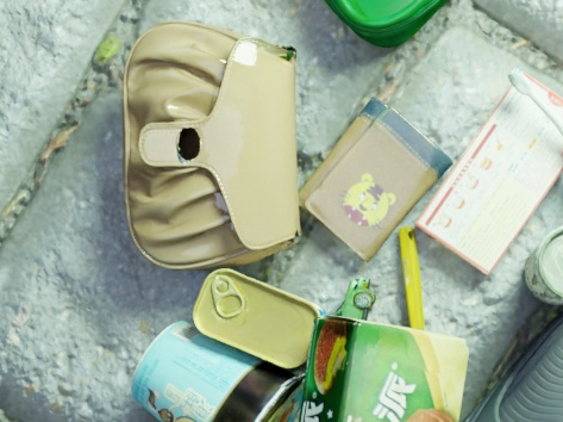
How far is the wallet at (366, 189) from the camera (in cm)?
93.0
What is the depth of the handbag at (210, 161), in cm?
90.6
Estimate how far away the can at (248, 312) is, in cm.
91.4
